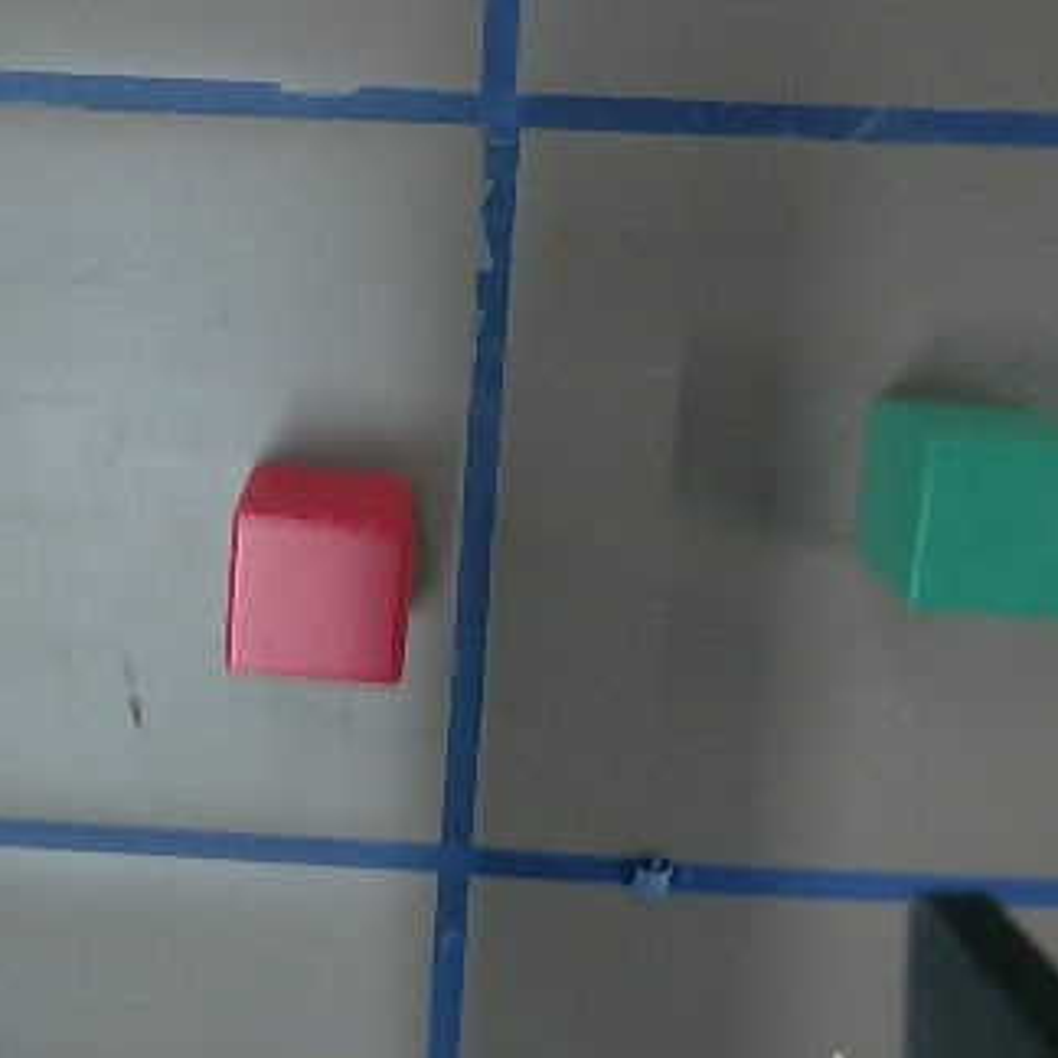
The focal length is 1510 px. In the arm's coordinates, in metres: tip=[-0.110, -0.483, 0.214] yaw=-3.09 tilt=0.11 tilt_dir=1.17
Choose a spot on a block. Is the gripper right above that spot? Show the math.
Block: pixel (324, 537)
Where the gripper would land: (412, 376)
Offset right in the image: about -0.024 m
Offset up in the image: about -0.034 m
Image right, in the arm's axes = (cos(yaw), sin(yaw)) = (cos(-3.09), sin(-3.09)) = (-0.999, -0.052)
Image up, in the arm's axes = (-sin(yaw), cos(yaw)) = (0.052, -0.999)
Move = offset right * image right + offset up * image up = -0.024 * (-0.999, -0.052) + (-0.034) * (0.052, -0.999) = (0.022, 0.035) m
Target = tip + move = (-0.110, -0.483) + (0.022, 0.035) = (-0.088, -0.448) m
Distance to move = sqrt(0.022^2 + 0.035^2) = 0.041 m
Lined up (within 0.02 m)? 0.041 >= 0.02, so no
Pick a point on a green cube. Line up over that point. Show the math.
Green cube: pixel (984, 501)
Where the gripper would land: (412, 376)
Offset right in the image: about 0.149 m
Offset up in the image: about -0.026 m
Image right, in the arm's axes = (cos(yaw), sin(yaw)) = (cos(-3.09), sin(-3.09)) = (-0.999, -0.052)
Image up, in the arm's axes = (-sin(yaw), cos(yaw)) = (0.052, -0.999)
Move = offset right * image right + offset up * image up = 0.149 * (-0.999, -0.052) + (-0.026) * (0.052, -0.999) = (-0.150, 0.018) m
Target = tip + move = (-0.110, -0.483) + (-0.150, 0.018) = (-0.260, -0.465) m
Distance to move = sqrt((-0.150)^2 + 0.018^2) = 0.151 m
Lined up before the move (within 0.02 m)? 0.151 >= 0.02, so no
